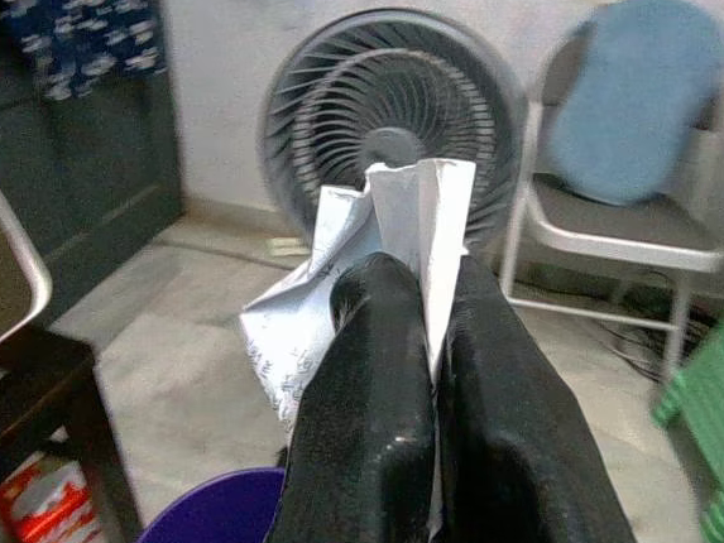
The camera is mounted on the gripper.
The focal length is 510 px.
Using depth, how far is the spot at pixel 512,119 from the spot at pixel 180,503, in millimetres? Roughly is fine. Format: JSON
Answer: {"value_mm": 529}
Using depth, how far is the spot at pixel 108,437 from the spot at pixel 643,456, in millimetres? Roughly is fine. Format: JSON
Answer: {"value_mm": 955}
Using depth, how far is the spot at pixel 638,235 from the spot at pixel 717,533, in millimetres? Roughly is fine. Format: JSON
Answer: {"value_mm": 520}
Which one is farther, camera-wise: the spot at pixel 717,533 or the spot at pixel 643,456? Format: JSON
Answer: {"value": "spot at pixel 643,456"}
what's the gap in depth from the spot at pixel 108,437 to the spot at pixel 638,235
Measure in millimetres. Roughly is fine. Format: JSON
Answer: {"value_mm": 288}
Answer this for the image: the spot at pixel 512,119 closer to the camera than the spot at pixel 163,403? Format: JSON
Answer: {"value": true}
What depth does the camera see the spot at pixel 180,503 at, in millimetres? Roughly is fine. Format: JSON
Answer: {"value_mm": 581}
